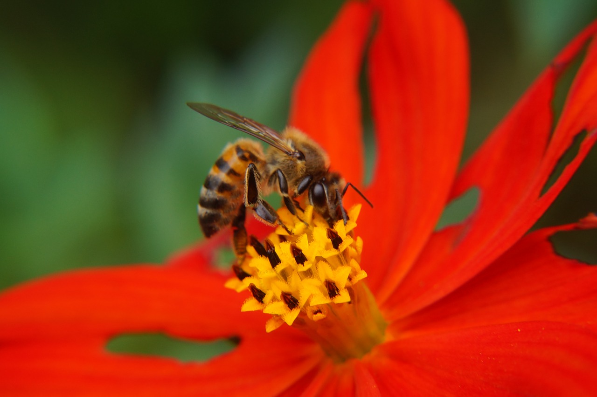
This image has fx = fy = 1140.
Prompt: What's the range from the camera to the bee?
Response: Roughly 8.1 cm.

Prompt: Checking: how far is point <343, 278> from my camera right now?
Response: 7.2 cm, roughly.

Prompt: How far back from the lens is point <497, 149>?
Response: 7.7 cm from the camera.

